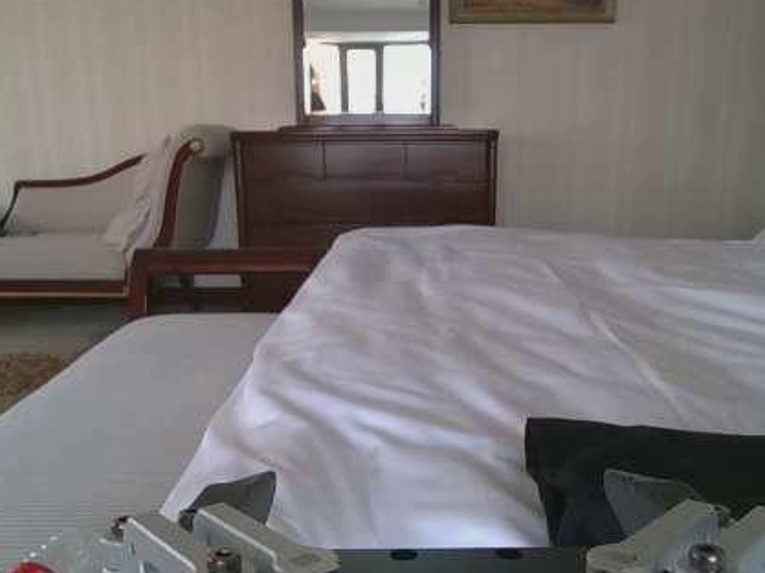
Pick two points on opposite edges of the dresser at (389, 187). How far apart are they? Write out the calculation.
Physical size ≈ 114.2 cm
Opposite edges: (237, 187), (496, 187)
Size in the image = 496 − 237 = 259 px
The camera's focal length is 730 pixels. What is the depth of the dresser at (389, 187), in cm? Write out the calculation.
Depth = focal length × physical size / size in the image = 730 × 114.2 / 259 = 321.9 cm
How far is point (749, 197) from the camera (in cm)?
369.9
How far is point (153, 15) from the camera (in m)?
3.45
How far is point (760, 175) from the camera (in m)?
3.67
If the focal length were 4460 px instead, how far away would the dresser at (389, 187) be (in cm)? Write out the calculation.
Depth = focal length × physical size / size in the image = 4460 × 114.2 / 259 = 1966.5 cm
